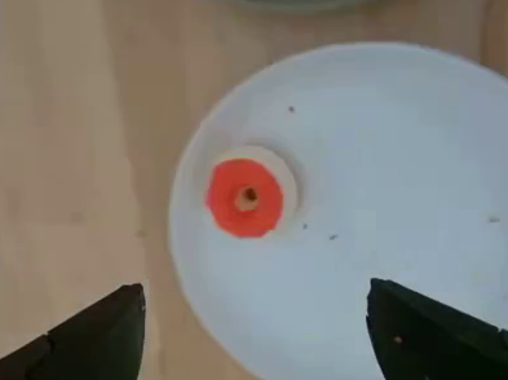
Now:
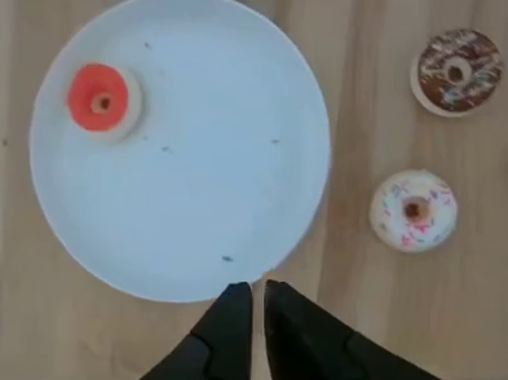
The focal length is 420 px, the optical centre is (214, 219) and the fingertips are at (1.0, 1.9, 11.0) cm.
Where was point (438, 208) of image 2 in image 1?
out of view
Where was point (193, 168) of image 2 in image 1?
[371, 259]
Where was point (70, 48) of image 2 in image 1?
[198, 135]
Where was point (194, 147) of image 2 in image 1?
[370, 234]
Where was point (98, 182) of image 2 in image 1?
[255, 284]
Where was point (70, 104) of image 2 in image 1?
[211, 206]
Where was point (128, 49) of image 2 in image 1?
[268, 121]
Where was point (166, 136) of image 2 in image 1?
[331, 222]
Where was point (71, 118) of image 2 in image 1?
[214, 222]
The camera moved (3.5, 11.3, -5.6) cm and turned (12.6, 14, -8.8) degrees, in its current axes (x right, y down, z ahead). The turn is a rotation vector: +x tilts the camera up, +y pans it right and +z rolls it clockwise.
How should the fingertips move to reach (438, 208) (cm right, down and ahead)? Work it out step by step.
Match in image 1: out of view, so can't triangulate
Estimated depth: about 25.3 cm
Right of the camera = (x - centre x) * depth / focal length = (438 - 214) * 25.3 / 420 = 13.5 cm
Down from the camera = (y - centre y) * depth / focal length = (208 - 219) * 25.3 / 420 = -0.7 cm
Offset = (right, down, depth) - fingertips = (13.5, -0.7, 25.3) - (1.0, 1.9, 11.0) = (12.5, -2.6, 14.3) cm
Would closing now pinch that exact spot? no
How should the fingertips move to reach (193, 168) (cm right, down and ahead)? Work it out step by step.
Match in image 1: (371, 259)
Lens distortion: small
Corrected for the turn = (371, 259) rotated by (-12.6, -14, 8.8) degrees = (252, 367)
Shift in y = 367 - 168 = 199 px
Pixels from centre = 367 - 219 = 148 px
Depth = (focal length * move down - pixels from centre * move ahead) / shift = (420 * 11.3 - 148 * (-5.6)) / 199 = (4746 - (-828.8)) / 199 = 5574.8 / 199 = 28.0 cm
Right of the camera = (x - centre x) * depth / focal length = (193 - 214) * 28.0 / 420 = -1.4 cm
Down from the camera = (y - centre y) * depth / focal length = (168 - 219) * 28.0 / 420 = -3.4 cm
Offset = (right, down, depth) - fingertips = (-1.4, -3.4, 28.0) - (1.0, 1.9, 11.0) = (-2.4, -5.3, 17.0) cm
Would closing now pinch that exact spot? no
